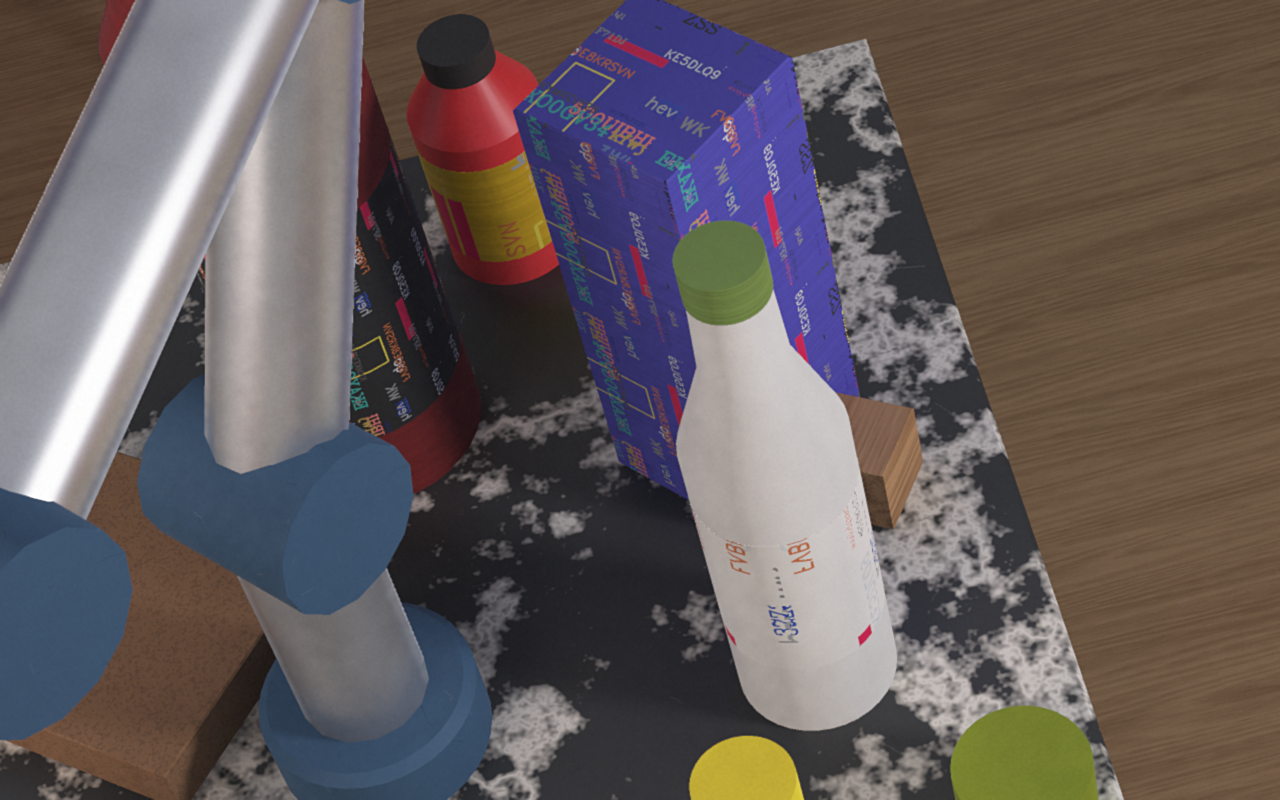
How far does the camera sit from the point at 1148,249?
6.831ft

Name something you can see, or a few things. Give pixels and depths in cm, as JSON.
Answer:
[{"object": "box", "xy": [658, 172], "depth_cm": 103.0}]

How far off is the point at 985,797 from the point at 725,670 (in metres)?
0.132

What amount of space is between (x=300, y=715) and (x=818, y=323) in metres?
0.244

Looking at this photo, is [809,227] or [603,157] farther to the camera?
[809,227]

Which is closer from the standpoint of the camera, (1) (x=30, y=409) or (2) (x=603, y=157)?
(1) (x=30, y=409)

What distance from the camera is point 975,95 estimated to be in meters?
2.205

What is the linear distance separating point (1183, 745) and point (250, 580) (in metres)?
0.940

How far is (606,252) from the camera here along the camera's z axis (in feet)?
3.584

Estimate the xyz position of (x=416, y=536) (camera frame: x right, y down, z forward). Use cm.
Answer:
(-9.0, 5.5, 121.1)

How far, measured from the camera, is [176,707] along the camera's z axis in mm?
1147

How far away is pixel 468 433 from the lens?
1233 millimetres

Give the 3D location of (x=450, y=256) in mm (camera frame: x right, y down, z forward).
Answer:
(-82, -62, 1306)

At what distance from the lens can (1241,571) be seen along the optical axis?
1900mm

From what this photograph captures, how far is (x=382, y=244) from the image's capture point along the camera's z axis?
113.4cm

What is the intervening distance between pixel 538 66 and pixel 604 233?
1.244m

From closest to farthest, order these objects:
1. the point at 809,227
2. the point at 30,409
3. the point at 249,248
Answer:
the point at 30,409, the point at 249,248, the point at 809,227

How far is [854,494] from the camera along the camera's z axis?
104.0 cm
